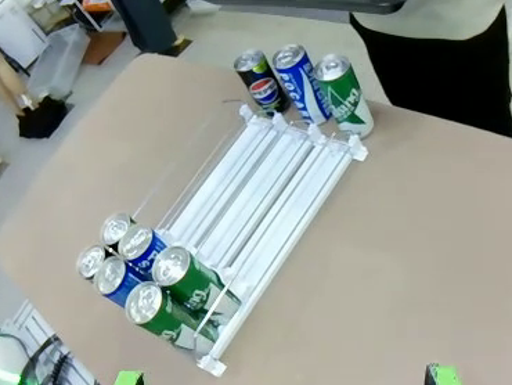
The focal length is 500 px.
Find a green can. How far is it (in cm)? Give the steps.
Pixel: (334, 72)
Edges: (328, 103), (361, 89)
Apparent span = sqrt((361 - 328)^2 + (103 - 89)^2) = 36 px
Physical span: about 5.1 cm
Distance = focal length * physical span / apparent span = 500 * 5.1 / 36 = 70.8 cm
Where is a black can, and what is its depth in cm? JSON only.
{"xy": [251, 65], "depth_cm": 75.5}
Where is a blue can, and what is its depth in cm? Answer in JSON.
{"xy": [291, 61], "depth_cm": 69.5}
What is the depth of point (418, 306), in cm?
58.0
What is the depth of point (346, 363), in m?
0.579
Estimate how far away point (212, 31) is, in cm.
277.4
